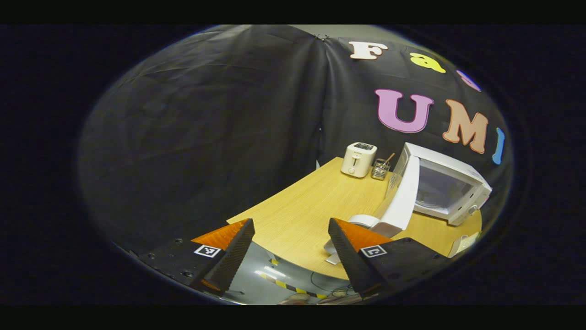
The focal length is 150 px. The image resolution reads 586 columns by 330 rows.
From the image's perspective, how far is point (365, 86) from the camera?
62.3 centimetres

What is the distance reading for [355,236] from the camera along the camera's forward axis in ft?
0.33

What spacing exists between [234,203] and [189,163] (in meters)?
0.31

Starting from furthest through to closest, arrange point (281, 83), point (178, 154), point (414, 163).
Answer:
point (281, 83) → point (178, 154) → point (414, 163)

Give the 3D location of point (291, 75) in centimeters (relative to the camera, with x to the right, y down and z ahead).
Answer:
(-0.4, -51.2, 58.4)

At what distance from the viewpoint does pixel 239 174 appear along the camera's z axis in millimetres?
598

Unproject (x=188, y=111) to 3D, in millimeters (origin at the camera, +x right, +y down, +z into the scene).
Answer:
(-341, -207, 355)

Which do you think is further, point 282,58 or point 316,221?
point 282,58

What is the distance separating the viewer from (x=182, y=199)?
42.8 cm

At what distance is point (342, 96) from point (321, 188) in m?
0.62

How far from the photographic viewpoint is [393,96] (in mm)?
542

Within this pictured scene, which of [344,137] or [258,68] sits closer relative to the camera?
[258,68]

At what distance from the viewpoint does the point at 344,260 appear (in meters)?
0.09

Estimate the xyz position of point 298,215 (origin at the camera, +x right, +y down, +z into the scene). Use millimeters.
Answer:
(16, 161, 411)

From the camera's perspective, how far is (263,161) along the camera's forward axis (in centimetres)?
66.5

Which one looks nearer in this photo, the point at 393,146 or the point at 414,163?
the point at 414,163

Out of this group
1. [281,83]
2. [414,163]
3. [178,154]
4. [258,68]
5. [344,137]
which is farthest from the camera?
[344,137]

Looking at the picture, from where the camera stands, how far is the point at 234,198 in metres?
0.62

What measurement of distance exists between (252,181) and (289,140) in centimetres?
29.5

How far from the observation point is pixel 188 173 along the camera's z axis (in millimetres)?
430

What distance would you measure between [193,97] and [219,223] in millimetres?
619

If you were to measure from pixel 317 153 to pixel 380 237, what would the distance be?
3.080 feet

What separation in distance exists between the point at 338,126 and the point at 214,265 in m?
0.90
